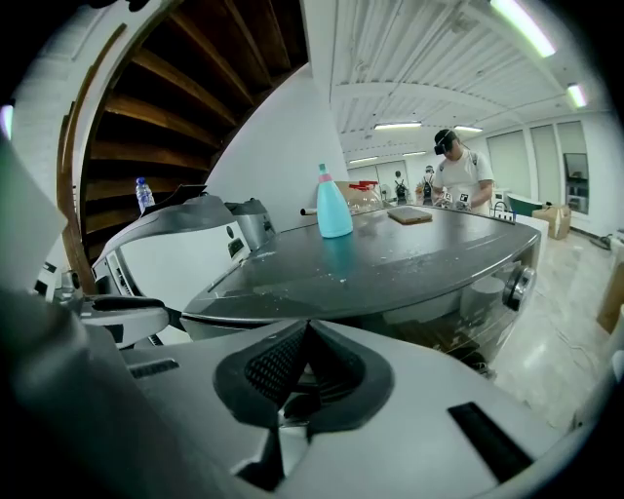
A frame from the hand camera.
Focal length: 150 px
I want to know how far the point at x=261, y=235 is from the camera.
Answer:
113.9 centimetres
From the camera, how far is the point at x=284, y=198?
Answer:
150.6 centimetres
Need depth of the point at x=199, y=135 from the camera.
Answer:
91.7 centimetres
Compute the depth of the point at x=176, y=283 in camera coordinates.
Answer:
32.5 centimetres
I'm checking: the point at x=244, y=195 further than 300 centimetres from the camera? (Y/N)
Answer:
N
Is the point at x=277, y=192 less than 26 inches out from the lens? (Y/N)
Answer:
N
